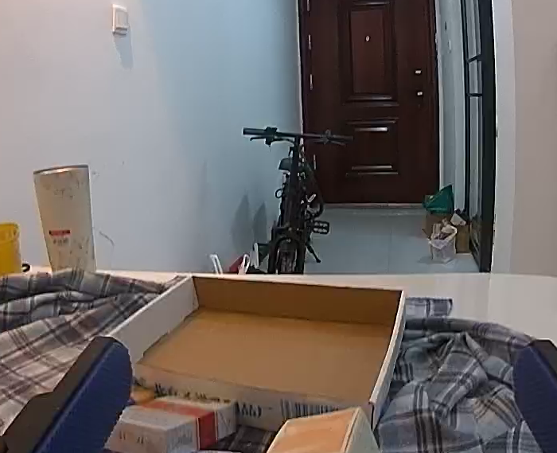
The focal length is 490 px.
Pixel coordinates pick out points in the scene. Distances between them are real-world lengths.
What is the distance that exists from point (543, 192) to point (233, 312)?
1328mm

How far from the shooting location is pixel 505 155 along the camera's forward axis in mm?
1592

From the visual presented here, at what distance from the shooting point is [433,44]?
3877 mm

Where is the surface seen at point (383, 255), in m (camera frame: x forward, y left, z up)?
(3.044, -0.659, -0.188)

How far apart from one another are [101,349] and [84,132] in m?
1.363

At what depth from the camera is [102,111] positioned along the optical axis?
4.609ft

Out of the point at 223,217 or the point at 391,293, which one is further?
the point at 223,217

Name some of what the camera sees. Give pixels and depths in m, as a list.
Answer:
- red-and-white box (173, 422): 0.281 m
- empty cardboard tray (273, 350): 0.451 m

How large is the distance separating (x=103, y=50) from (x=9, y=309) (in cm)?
112.3

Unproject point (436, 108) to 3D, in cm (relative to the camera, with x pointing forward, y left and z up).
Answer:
(401.0, -136.5, 102.1)

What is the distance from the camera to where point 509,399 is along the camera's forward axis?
12.26 inches

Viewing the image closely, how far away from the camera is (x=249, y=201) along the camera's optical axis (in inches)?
113.37

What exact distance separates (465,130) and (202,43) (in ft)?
6.263

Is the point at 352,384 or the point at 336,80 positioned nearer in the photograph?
the point at 352,384

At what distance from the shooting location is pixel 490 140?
2.463 m

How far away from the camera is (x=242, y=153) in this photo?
2.765m

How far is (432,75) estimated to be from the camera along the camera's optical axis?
394.8 centimetres

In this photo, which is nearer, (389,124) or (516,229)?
(516,229)
